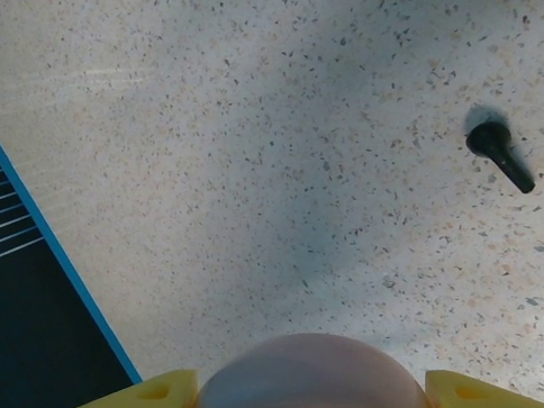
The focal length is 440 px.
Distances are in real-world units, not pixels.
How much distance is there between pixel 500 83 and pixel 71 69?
13.57 inches

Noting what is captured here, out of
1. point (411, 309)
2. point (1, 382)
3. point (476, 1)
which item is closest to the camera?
point (476, 1)

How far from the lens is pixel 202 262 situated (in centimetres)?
36.0

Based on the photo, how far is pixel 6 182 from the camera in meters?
0.65

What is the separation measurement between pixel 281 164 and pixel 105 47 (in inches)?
6.97

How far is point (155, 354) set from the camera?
20.02 inches

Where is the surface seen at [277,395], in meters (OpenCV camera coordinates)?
(0.001, 0.033, 0.075)

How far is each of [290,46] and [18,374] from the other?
0.57 metres

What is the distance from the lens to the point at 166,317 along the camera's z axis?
1.469 ft

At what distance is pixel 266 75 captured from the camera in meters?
0.24

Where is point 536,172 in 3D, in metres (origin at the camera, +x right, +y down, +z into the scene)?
(0.103, -0.012, 0.163)

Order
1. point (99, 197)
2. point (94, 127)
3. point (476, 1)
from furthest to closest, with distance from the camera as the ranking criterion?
point (99, 197), point (94, 127), point (476, 1)

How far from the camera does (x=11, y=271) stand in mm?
615

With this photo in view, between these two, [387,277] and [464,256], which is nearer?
[464,256]

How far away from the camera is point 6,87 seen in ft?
1.64

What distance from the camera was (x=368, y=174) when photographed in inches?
8.61

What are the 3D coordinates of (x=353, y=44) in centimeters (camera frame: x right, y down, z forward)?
(3.7, -7.1, 19.9)

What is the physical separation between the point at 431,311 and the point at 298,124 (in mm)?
122

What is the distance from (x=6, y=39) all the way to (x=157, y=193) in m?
0.24

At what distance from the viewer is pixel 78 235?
528mm

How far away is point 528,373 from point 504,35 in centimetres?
15.1

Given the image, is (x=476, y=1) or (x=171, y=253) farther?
(x=171, y=253)
